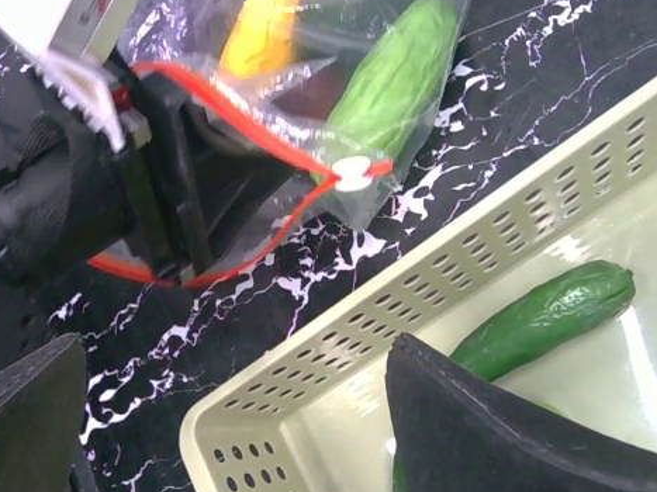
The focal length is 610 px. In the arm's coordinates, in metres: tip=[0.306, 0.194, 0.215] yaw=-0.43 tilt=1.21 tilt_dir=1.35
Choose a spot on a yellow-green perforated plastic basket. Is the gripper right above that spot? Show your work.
Yellow-green perforated plastic basket: pixel (518, 224)
Where the gripper would land: (422, 395)
Offset right in the picture ≈ 0.060 m
Offset up in the picture ≈ 0.067 m
Picture right, in the arm's axes = (cos(yaw), sin(yaw)) = (cos(-0.43), sin(-0.43)) = (0.909, -0.417)
Picture up, in the arm's axes = (-sin(yaw), cos(yaw)) = (0.417, 0.909)
Move = offset right × picture right + offset up × picture up = 0.060 × (0.909, -0.417) + 0.067 × (0.417, 0.909) = (0.082, 0.036) m
Target = tip + move = (0.306, 0.194) + (0.082, 0.036) = (0.388, 0.230) m
Length of the move = √(0.082² + 0.036²) = 0.090 m
Lined up (within 0.02 m)? 0.090 ≥ 0.02, so no
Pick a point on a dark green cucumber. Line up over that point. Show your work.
Dark green cucumber: pixel (546, 315)
Where the gripper would land: (422, 395)
Offset right in the picture ≈ 0.065 m
Offset up in the picture ≈ 0.030 m
Picture right, in the arm's axes = (cos(yaw), sin(yaw)) = (cos(-0.43), sin(-0.43)) = (0.909, -0.417)
Picture up, in the arm's axes = (-sin(yaw), cos(yaw)) = (0.417, 0.909)
Move = offset right × picture right + offset up × picture up = 0.065 × (0.909, -0.417) + 0.030 × (0.417, 0.909) = (0.072, 0.000) m
Target = tip + move = (0.306, 0.194) + (0.072, 0.000) = (0.378, 0.194) m
Length of the move = √(0.072² + 0.000²) = 0.072 m
Lined up already (within 0.02 m)? 0.072 ≥ 0.02, so no
